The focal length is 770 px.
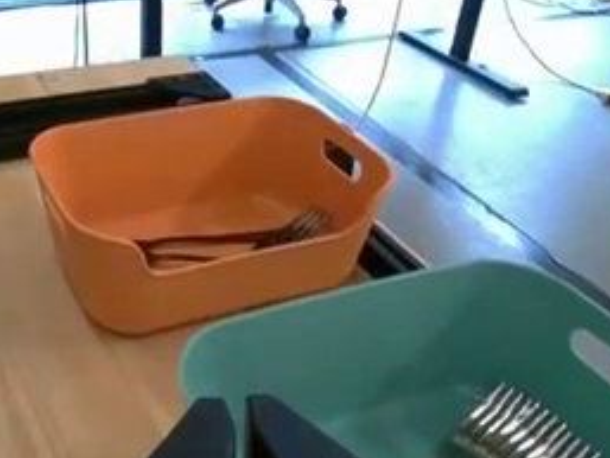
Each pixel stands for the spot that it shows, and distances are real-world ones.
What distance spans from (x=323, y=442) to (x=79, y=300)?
0.39 metres

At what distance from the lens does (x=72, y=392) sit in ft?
1.31

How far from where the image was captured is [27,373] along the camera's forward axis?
40.5 centimetres

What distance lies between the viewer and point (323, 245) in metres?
0.47

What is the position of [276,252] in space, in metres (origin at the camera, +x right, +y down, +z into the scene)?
(-0.018, 0.014, 0.456)

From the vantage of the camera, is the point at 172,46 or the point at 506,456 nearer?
the point at 506,456

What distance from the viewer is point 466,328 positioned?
41.8 cm

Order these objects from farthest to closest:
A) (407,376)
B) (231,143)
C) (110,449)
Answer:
(231,143) → (407,376) → (110,449)

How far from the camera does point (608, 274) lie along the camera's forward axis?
2.19m

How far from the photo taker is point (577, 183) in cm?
262.2

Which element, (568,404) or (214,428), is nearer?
(214,428)

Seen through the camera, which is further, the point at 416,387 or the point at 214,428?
the point at 416,387

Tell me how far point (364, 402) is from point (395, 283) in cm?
6.8

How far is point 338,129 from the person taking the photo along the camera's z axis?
54.1 centimetres

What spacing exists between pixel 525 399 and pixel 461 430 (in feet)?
0.12

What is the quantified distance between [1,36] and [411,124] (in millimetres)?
1732

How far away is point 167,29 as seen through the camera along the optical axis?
350.0 cm

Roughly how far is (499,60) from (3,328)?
3335mm

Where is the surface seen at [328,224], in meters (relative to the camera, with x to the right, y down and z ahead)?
(0.014, -0.002, 0.544)

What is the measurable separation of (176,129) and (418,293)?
0.739 ft

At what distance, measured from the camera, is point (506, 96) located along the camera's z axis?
3.22 meters

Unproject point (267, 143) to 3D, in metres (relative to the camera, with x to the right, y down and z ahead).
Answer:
(-0.030, -0.061, 0.572)

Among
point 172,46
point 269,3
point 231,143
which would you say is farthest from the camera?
point 269,3
